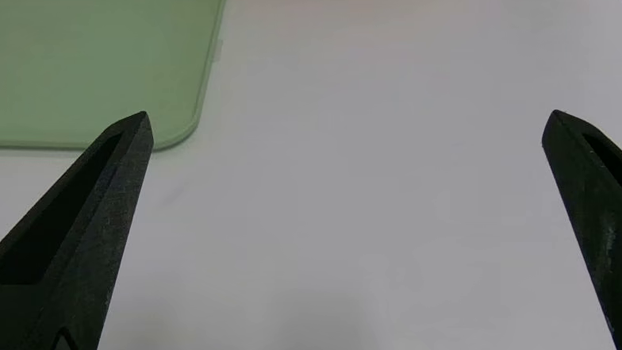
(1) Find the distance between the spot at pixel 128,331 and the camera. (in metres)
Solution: 0.301 metres
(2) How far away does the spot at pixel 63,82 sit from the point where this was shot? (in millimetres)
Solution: 420 millimetres
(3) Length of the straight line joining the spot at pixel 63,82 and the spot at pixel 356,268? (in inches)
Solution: 11.3 inches
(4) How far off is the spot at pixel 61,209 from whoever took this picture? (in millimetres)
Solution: 87 millimetres
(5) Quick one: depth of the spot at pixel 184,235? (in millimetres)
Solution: 340 millimetres
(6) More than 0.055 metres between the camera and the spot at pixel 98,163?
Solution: yes
